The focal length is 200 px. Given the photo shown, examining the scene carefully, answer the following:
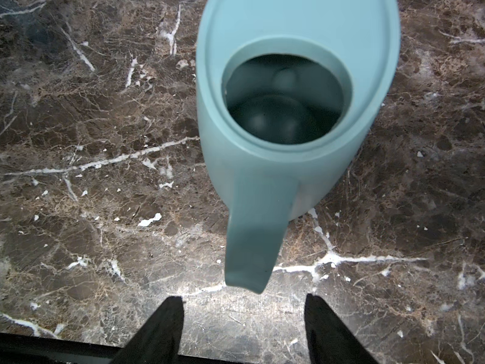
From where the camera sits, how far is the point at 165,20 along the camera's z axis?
28.4 centimetres

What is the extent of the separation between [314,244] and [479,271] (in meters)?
0.17

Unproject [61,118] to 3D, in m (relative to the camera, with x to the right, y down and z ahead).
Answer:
(-0.244, -0.078, 0.273)

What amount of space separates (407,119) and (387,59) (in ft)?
0.72

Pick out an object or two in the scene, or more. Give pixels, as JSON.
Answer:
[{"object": "teal watering can", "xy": [287, 94]}]

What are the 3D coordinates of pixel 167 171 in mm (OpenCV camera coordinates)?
(-94, -12, 254)

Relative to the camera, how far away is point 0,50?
11.58 inches

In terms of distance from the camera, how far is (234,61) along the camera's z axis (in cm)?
8.6

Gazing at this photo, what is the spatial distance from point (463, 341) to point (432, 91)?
257mm

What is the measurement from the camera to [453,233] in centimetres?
22.4

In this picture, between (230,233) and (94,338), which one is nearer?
(230,233)

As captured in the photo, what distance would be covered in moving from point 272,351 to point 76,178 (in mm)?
307

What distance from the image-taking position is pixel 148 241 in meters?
0.24

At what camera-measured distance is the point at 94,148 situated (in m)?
0.27

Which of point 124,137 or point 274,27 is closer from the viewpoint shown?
point 274,27

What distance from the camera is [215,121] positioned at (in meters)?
0.08

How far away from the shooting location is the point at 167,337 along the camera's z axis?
0.242 feet
